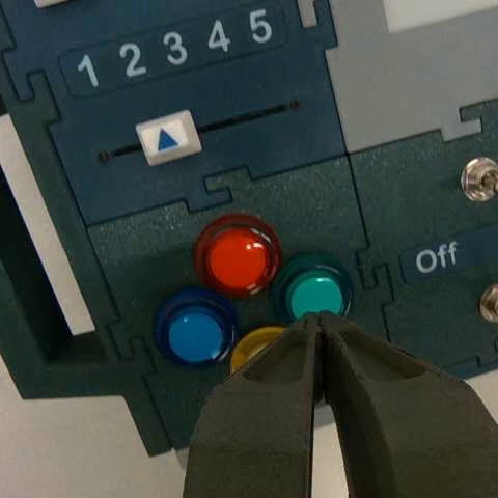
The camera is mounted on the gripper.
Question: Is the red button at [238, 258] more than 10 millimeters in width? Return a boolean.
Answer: true

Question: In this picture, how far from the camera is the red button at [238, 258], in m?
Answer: 0.162 meters

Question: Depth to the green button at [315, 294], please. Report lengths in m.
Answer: 0.170 meters

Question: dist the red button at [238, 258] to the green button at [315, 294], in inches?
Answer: 1.3 inches

